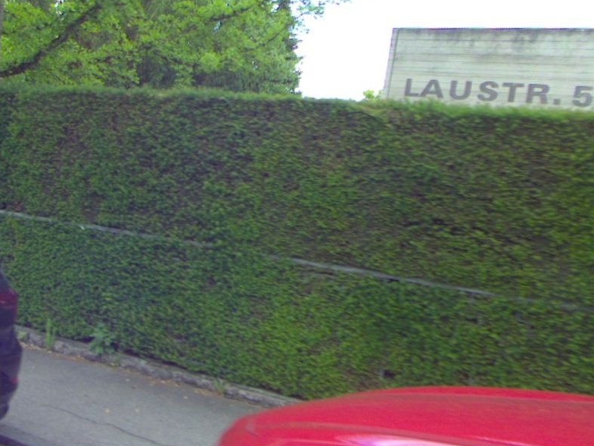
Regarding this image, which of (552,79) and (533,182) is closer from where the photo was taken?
(533,182)

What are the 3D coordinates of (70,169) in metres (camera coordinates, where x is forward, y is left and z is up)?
(6.66, 2.09, 0.48)

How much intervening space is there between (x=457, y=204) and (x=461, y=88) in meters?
6.37

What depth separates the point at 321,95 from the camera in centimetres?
588

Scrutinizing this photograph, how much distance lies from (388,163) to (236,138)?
4.03ft

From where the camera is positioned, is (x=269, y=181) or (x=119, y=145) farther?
(x=119, y=145)

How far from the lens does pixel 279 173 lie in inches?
236

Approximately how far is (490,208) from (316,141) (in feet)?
4.33

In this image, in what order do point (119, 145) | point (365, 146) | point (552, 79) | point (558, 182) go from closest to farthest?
1. point (558, 182)
2. point (365, 146)
3. point (119, 145)
4. point (552, 79)

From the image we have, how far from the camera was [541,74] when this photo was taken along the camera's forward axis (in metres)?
11.2

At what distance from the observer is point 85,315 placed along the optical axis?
21.8 ft

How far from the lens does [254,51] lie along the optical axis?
9.60 m

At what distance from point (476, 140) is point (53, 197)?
3717mm

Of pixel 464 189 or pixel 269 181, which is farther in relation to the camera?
pixel 269 181

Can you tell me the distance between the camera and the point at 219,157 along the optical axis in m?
6.17

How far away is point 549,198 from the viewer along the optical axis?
537 centimetres

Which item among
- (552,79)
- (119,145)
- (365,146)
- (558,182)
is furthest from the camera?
(552,79)

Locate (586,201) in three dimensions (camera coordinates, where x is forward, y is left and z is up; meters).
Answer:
(5.29, -1.79, 0.14)

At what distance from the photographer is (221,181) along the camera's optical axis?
6.16 metres

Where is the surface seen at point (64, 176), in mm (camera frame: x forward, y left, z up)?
(6672, 2148, 420)

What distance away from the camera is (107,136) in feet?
21.5

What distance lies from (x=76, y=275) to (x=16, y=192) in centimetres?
105

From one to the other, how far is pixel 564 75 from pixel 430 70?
1745mm
